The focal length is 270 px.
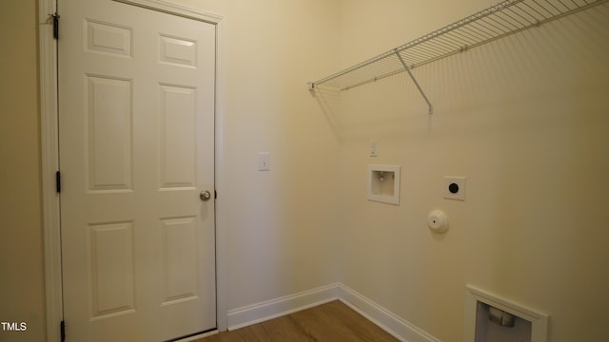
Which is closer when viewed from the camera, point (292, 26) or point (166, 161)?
point (166, 161)

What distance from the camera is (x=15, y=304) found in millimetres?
1390

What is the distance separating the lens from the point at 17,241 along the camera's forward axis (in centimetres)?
139

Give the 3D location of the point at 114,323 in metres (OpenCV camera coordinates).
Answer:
(-1.10, 0.88, 1.59)

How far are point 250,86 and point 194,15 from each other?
20.8 inches

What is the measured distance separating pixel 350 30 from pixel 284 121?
3.02 ft

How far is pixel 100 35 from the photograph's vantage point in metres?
1.50

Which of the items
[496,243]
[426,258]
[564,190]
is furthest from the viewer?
[426,258]

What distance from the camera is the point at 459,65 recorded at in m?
1.45

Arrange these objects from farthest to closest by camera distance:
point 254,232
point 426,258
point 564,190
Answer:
1. point 254,232
2. point 426,258
3. point 564,190

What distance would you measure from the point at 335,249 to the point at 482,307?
114 cm

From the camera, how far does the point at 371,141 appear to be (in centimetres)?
200

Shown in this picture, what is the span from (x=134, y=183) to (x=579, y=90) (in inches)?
85.4

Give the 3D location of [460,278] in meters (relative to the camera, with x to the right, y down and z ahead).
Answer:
(0.84, 0.58, 1.47)

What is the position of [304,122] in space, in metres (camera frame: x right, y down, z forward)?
(0.00, -0.38, 2.14)

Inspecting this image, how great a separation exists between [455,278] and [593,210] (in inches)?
27.1

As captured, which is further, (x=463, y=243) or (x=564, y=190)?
(x=463, y=243)

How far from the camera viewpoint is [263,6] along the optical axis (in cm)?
192

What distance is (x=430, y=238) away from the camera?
63.7 inches

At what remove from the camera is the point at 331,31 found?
2.25 metres

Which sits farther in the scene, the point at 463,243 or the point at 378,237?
the point at 378,237

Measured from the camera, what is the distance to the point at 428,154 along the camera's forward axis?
1.62 metres

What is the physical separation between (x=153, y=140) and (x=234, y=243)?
84 centimetres
